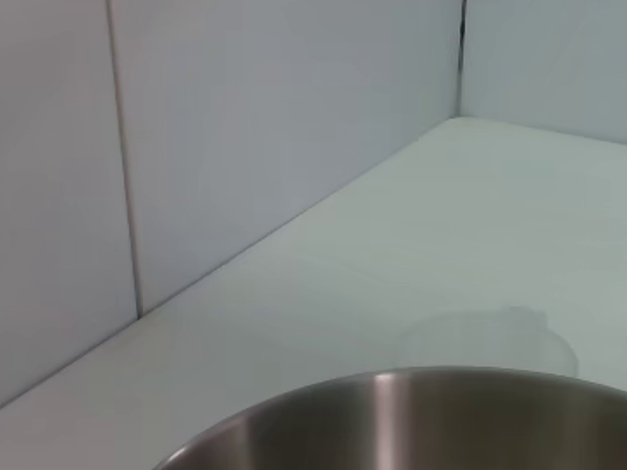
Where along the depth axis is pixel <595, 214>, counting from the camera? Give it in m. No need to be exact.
0.69 meters

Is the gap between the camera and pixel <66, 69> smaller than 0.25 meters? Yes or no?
no

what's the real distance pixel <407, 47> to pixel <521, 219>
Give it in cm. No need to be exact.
17 centimeters

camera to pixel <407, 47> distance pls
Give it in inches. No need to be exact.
30 inches

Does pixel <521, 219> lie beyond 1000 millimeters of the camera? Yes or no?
no

